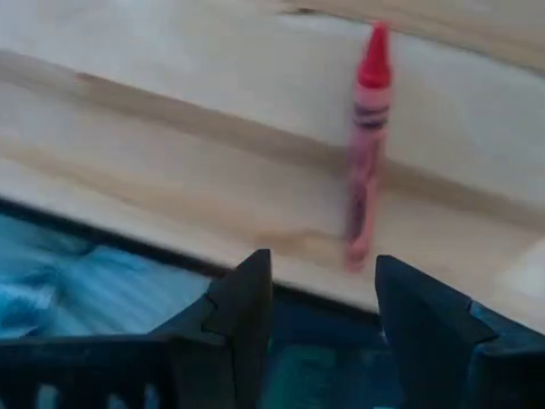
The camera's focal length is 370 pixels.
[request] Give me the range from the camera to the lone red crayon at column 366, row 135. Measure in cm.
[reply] Depth: 10.0 cm.
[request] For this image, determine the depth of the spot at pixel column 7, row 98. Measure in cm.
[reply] The camera is 13.1 cm from the spot at pixel column 7, row 98.
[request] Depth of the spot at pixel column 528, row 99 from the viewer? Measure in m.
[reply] Its depth is about 0.079 m.
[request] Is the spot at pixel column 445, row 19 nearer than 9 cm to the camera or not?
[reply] yes
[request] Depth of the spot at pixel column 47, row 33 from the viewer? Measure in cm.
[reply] Its depth is about 10.4 cm.
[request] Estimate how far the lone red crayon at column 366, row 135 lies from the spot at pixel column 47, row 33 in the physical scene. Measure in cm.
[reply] Just about 9.2 cm.
